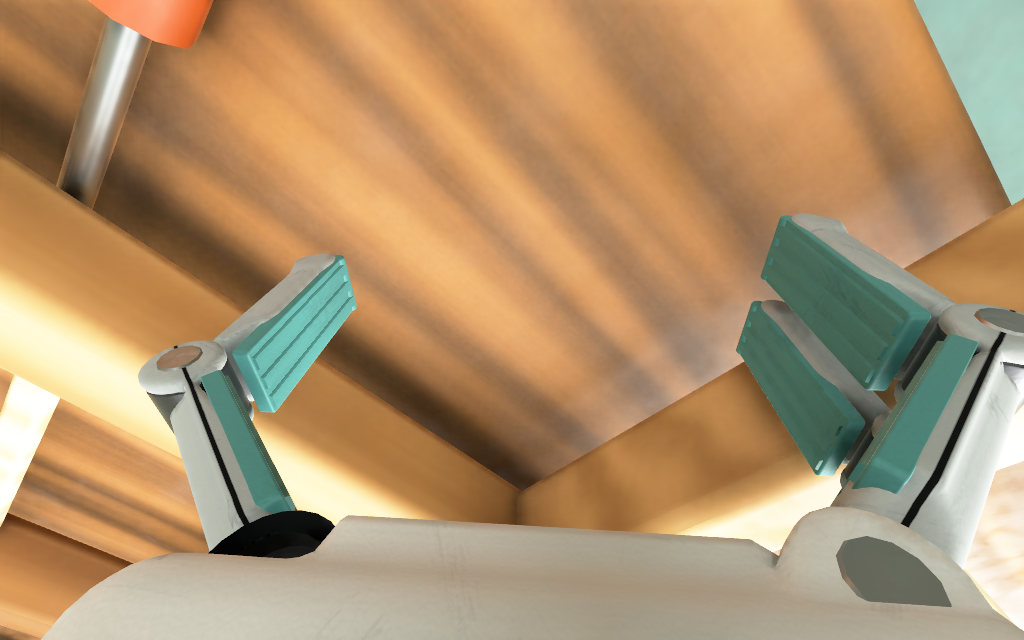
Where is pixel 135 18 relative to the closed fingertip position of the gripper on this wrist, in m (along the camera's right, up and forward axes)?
(-0.106, 0.066, -0.019)

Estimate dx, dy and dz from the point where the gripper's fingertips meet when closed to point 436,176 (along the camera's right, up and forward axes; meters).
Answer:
(-0.037, 0.040, 0.022)

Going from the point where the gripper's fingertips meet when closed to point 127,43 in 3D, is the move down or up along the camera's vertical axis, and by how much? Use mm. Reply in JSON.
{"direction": "up", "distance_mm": 66}

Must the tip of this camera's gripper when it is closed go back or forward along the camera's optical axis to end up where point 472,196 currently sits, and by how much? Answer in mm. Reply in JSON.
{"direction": "forward", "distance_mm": 25}

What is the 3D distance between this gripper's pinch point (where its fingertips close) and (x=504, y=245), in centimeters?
4.1

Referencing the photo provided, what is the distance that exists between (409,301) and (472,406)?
0.064 m

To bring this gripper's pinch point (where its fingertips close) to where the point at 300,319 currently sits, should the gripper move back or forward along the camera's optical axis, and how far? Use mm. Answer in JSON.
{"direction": "back", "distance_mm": 23}

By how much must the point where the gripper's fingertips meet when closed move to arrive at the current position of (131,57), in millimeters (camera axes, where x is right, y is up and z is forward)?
(-119, 64, -7)

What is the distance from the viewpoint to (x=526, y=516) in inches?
7.25

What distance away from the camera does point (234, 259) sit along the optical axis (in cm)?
17.5

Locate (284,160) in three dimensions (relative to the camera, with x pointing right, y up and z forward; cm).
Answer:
(-8.0, 5.6, 15.2)

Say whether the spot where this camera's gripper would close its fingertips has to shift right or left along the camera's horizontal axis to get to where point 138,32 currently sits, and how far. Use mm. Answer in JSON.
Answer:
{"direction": "left", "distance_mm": 108}

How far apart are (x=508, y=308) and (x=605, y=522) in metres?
0.088

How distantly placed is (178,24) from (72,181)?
70 millimetres

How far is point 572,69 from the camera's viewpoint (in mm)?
131

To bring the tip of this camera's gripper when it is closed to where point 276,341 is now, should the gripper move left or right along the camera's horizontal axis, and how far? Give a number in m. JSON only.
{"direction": "left", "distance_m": 0.064}

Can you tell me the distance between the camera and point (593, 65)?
0.427 feet

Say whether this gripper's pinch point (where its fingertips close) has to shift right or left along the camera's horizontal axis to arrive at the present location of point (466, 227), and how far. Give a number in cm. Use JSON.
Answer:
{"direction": "left", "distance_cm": 2.7}

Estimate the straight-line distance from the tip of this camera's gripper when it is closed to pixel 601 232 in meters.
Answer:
0.043

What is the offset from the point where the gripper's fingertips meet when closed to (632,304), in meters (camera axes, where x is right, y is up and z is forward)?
(0.038, -0.004, 0.045)
